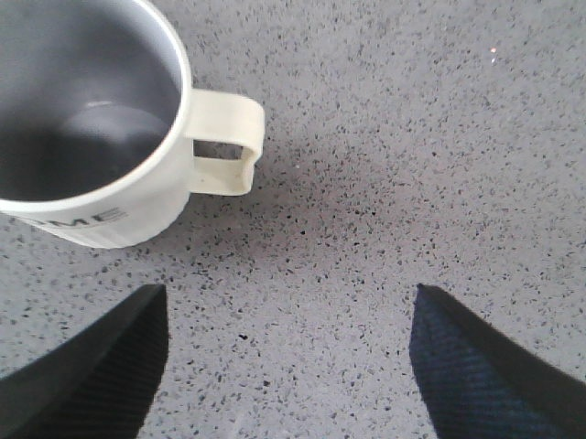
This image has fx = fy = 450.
the cup seen at (103, 113) L/R of the jaws ... Left.
the handle seen at (226, 118) L/R of the jaws ... Left.
fingertips to the handle seen at (226, 118) along approach axis ... 6cm.
hand-cam up/down offset from the gripper's centerline to the cup seen at (103, 113) ... Up by 4cm.
fingers to the cup seen at (103, 113) forward along the approach axis ... 13cm.
